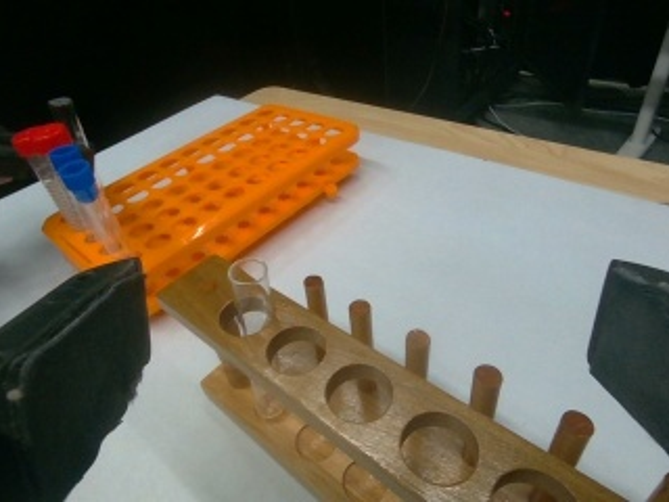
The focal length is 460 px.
[INFO] the point at (x=494, y=446) distance from viewpoint: 5 inches.
[INFO] farther target (the wooden rack seen at (x=402, y=408), the point at (x=226, y=162)): The point at (x=226, y=162).
[INFO] more distant of the point at (x=199, y=469) / the point at (x=444, y=51): The point at (x=444, y=51).
[INFO] the point at (x=308, y=24)-the point at (x=659, y=245) closer to camera: The point at (x=659, y=245).
[INFO] camera depth of the point at (x=42, y=80): 37 inches.
